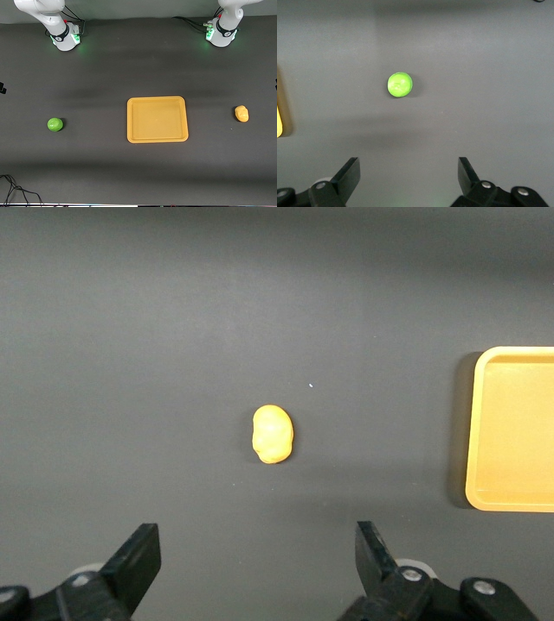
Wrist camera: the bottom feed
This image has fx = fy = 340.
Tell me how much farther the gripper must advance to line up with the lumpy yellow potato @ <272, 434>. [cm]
~35.1 centimetres
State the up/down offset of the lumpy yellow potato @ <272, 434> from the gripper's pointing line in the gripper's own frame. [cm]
Up by 0.5 centimetres
